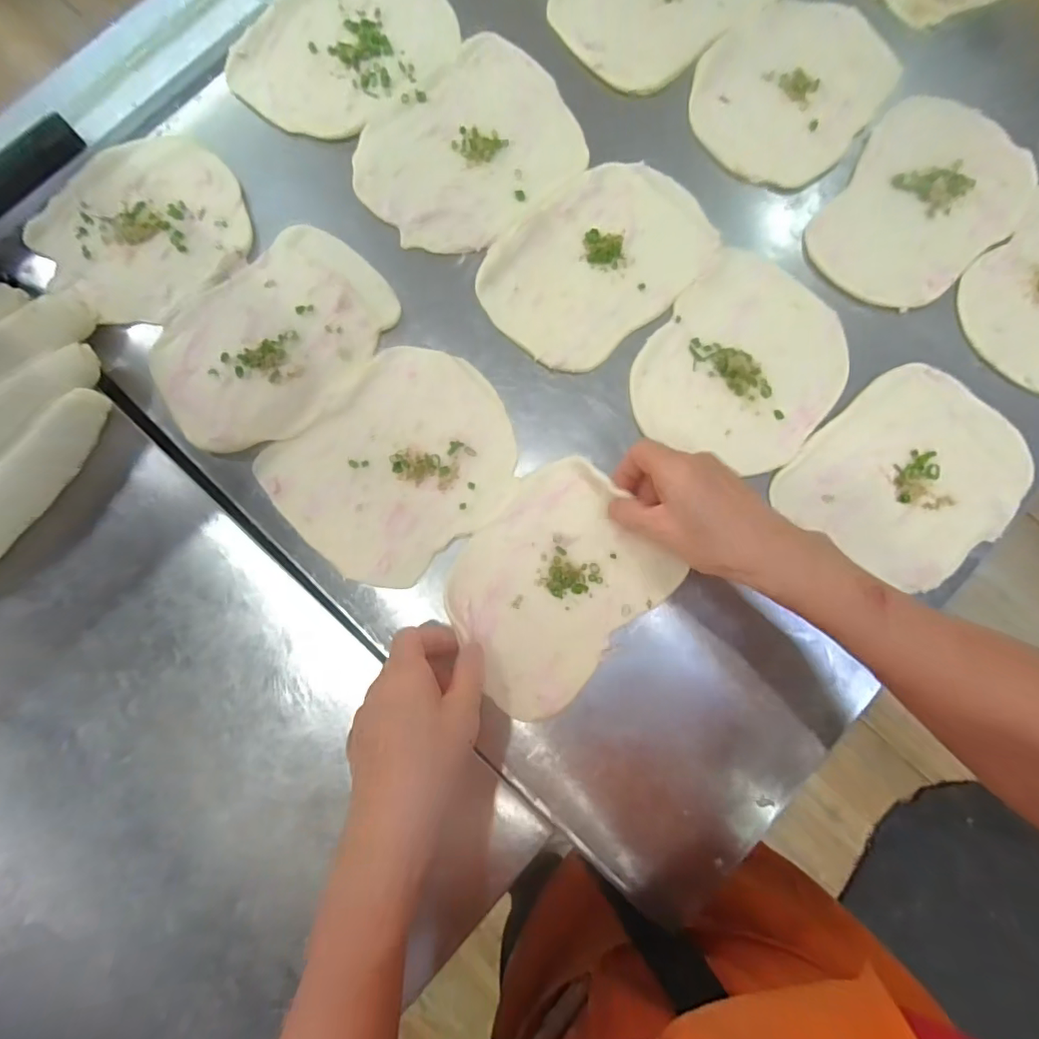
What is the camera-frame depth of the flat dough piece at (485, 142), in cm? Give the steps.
Opposite edges: (383, 221), (552, 77)
Physical size across the view ≈ 17.6 cm
Size in pixels = √((552 - 383)² + (221 - 77)²) = 222 px
Focal length ≈ 540 px
Distance = focal length · physical size / size in pixels = 540 · 17.6 / 222 = 42.8 cm
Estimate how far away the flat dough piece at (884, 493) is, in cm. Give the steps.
Opposite edges: (984, 403), (843, 553)
Physical size across the view ≈ 14.7 cm
Size in pixels = √((984 - 843)² + (553 - 403)²) = 206 px
Distance = focal length · physical size / size in pixels = 540 · 14.7 / 206 = 38.5 cm
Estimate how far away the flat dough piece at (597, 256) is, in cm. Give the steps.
Opposite edges: (504, 334), (685, 187)
Physical size across the view ≈ 17.7 cm
Size in pixels = √((685 - 504)² + (334 - 187)²) = 233 px
Distance = focal length · physical size / size in pixels = 540 · 17.7 / 233 = 41.0 cm
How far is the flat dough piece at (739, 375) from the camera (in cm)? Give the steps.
Opposite edges: (777, 264), (648, 438)
Physical size across the view ≈ 15.9 cm
Size in pixels = √((777 - 648)² + (438 - 264)²) = 217 px
Distance = focal length · physical size / size in pixels = 540 · 15.9 / 217 = 39.6 cm
